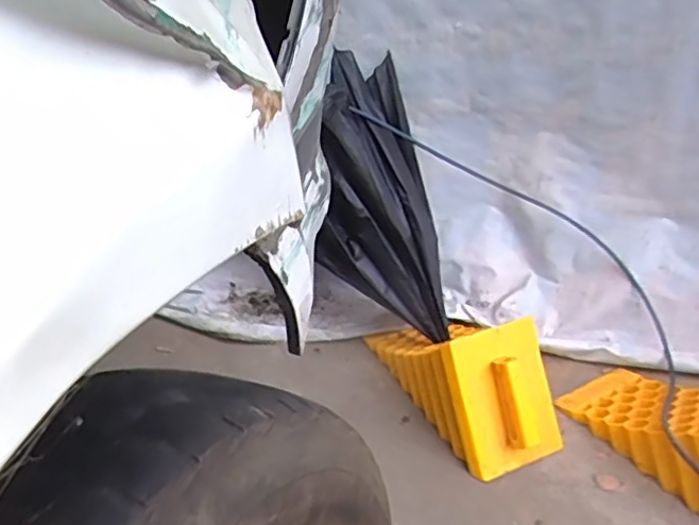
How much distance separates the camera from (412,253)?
4.088 ft

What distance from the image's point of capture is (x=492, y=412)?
1104 mm

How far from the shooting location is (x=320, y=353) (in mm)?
1385

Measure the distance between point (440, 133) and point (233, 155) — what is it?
129.4 centimetres

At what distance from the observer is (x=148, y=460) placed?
13.35 inches

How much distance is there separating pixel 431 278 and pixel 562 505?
46.0cm

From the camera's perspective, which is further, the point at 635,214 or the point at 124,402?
the point at 635,214

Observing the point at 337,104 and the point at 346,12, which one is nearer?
the point at 337,104

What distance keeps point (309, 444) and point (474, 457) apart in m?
0.74

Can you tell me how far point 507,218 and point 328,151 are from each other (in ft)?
1.64

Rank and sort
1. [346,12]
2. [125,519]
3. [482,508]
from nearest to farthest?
[125,519] < [482,508] < [346,12]

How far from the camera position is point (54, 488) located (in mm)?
311

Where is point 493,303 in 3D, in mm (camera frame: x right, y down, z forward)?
(335, 95, 1480)

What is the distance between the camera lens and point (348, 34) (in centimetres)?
139.1

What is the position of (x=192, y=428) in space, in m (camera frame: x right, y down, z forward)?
(-0.092, 0.098, 0.374)

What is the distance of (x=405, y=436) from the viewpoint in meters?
1.19

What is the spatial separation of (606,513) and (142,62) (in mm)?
1094

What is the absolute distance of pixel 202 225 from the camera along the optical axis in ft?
0.63

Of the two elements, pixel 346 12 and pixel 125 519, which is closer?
pixel 125 519

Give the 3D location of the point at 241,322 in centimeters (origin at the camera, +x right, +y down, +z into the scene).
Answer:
(-24.1, 13.4, 142.4)

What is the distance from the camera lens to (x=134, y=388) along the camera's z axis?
40.7 centimetres

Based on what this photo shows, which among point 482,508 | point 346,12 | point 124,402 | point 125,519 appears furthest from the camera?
point 346,12

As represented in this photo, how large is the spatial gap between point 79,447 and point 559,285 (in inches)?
50.68
